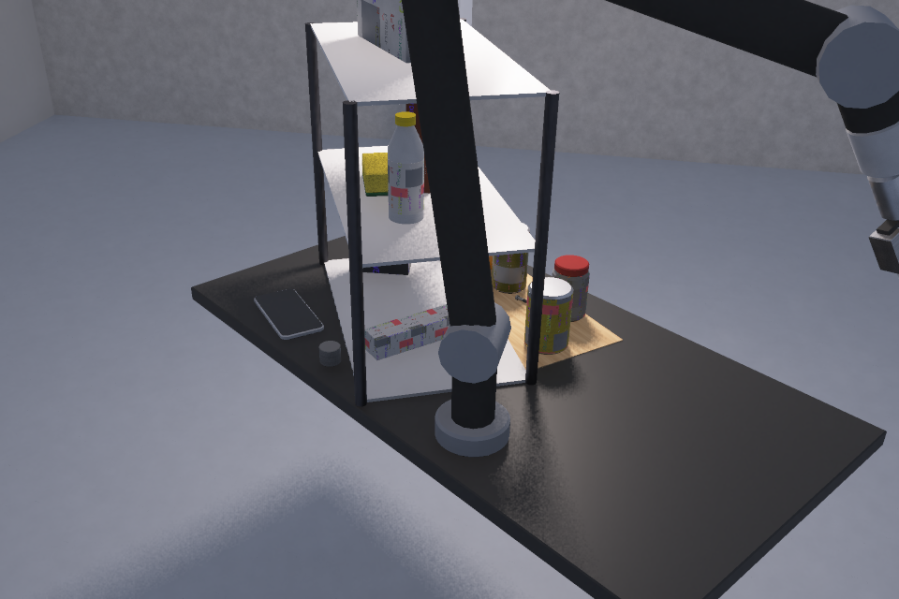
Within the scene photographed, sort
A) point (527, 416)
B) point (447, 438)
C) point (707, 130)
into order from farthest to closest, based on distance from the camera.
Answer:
point (707, 130), point (527, 416), point (447, 438)

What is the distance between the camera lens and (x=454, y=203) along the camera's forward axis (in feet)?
3.486

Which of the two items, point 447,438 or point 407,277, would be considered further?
point 407,277

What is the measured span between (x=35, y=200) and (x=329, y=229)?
1366mm

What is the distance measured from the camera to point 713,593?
3.334 feet

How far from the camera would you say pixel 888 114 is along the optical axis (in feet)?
2.823

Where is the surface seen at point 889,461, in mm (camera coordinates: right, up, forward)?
(1208, -446, 2415)

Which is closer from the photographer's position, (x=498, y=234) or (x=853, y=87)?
(x=853, y=87)

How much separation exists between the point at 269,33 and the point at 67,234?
1.611m

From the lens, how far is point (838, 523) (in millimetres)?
2198

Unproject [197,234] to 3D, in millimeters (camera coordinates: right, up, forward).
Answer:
(-1044, 269, 3635)

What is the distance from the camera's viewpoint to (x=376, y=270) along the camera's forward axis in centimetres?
168.1

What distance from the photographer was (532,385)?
137.1cm

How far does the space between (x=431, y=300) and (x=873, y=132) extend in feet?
2.842

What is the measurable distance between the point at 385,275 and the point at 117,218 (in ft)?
8.122

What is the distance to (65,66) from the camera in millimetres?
4873

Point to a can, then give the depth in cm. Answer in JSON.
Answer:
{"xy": [552, 315], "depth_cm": 140.9}

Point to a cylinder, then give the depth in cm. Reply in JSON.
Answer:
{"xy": [330, 353], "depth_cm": 139.6}

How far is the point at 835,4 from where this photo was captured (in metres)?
4.055
